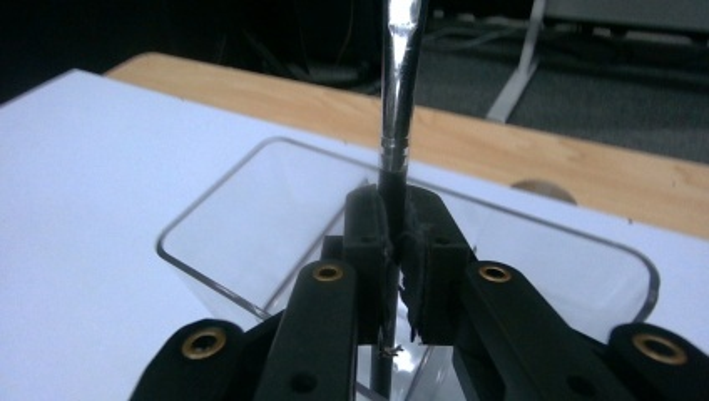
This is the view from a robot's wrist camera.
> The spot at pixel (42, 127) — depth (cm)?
Approx. 36.7 cm
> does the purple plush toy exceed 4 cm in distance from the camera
Not in frame
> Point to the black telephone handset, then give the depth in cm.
Not in the image
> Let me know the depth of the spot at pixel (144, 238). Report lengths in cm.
Approx. 25.0 cm
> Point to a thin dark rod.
(400, 101)
